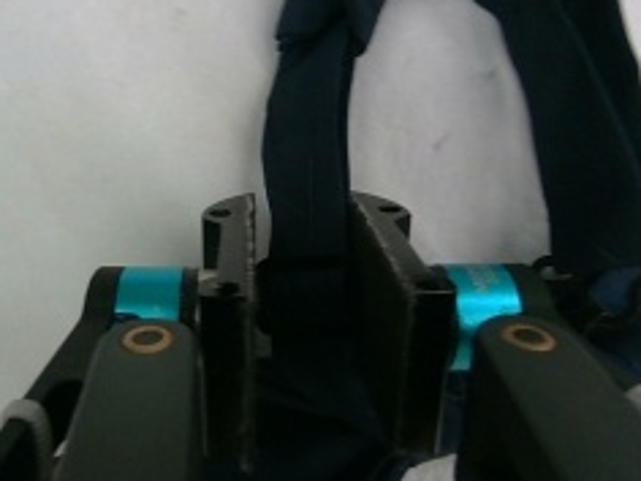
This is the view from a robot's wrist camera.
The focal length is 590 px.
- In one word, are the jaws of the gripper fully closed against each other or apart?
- Apart
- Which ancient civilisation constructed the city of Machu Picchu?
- The Inca civilisation
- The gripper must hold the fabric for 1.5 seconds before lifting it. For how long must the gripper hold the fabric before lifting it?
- 1.5 seconds
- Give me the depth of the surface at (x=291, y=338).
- 8.9 cm
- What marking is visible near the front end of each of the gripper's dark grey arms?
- Each arm bears a round, copper-coloured ring.
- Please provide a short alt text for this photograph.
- A black robotic gripper with bright blue bands is positioned around a strip of dark fabric above a pale surface.
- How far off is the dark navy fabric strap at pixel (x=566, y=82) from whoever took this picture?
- 9.9 cm
